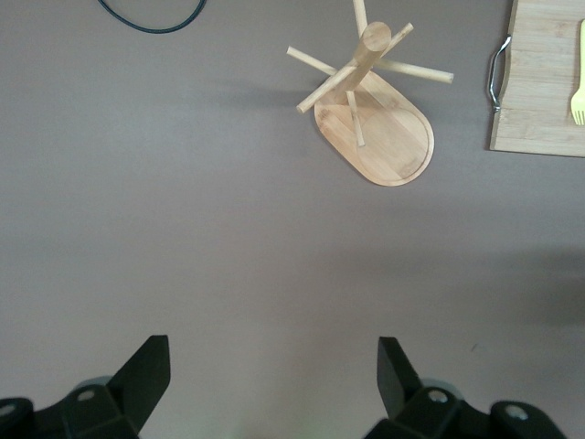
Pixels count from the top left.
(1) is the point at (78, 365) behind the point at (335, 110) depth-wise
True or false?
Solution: true
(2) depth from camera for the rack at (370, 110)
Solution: 23 inches
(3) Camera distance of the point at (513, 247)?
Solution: 25 inches
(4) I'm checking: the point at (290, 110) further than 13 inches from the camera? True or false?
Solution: true
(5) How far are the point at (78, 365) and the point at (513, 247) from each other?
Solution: 33 inches
